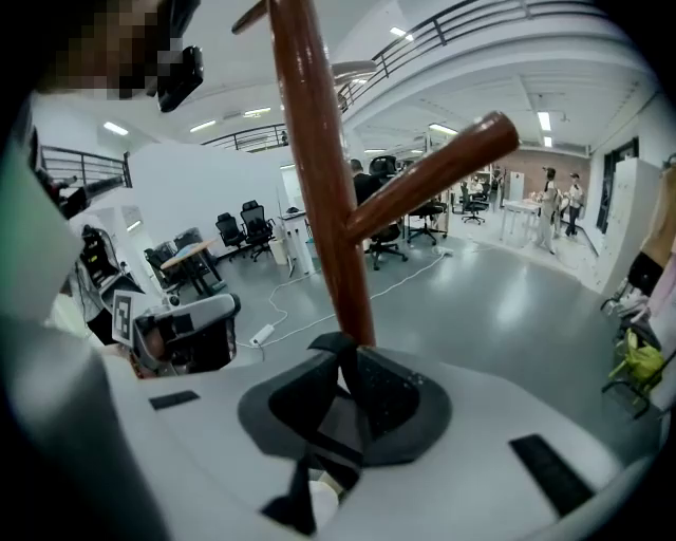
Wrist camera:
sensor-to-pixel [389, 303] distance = 1.39 m
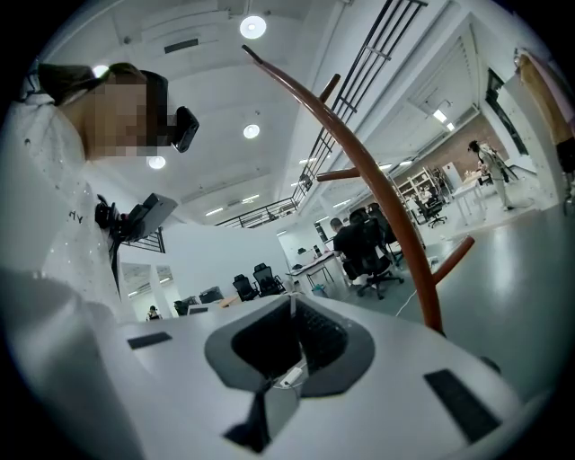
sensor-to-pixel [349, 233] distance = 1.80 m
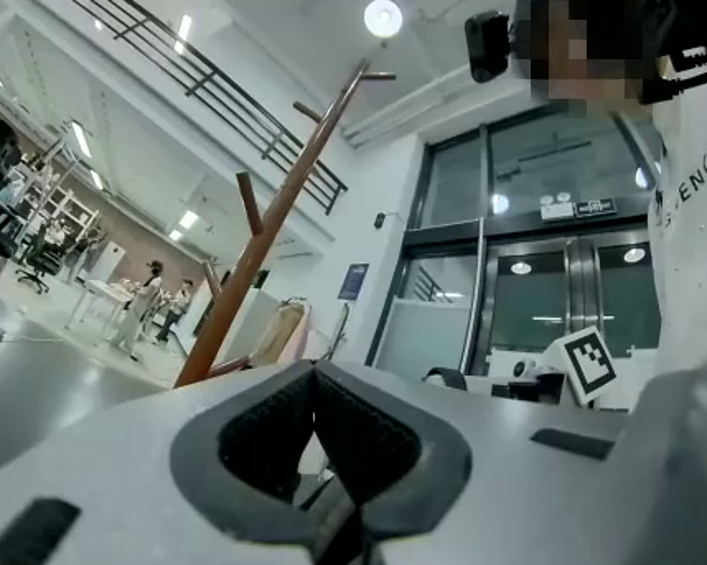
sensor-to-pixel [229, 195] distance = 3.17 m
